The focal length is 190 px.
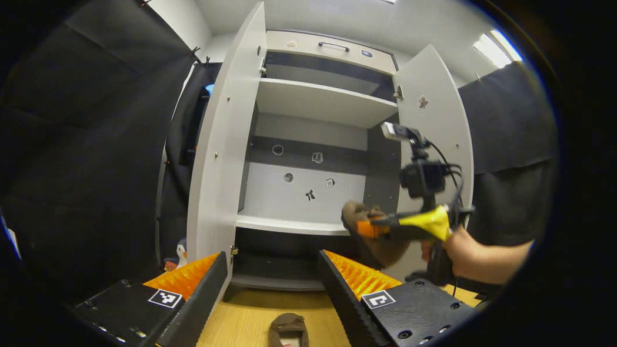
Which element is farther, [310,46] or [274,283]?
[310,46]

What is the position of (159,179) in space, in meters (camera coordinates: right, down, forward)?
(-0.835, 0.038, 0.818)

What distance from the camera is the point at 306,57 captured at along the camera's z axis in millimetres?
573

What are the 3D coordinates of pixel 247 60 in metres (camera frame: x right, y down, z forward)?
(-0.115, -0.267, 0.307)

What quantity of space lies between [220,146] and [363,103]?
52.3cm

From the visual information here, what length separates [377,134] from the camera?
2.241 ft

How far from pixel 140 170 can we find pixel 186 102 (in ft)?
1.979

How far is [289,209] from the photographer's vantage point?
686 millimetres

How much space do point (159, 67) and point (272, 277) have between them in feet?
4.158

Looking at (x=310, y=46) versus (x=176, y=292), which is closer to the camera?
(x=176, y=292)

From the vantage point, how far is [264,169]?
673 mm

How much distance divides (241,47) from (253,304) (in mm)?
697

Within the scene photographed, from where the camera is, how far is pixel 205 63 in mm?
1096

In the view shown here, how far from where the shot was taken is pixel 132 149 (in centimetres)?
57.6

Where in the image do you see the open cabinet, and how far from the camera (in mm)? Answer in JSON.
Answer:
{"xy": [317, 102], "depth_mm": 608}

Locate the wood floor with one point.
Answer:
[239,340]

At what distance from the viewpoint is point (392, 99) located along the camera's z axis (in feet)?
1.955

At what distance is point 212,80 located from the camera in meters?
1.098

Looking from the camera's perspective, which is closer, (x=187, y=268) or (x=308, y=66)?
(x=187, y=268)
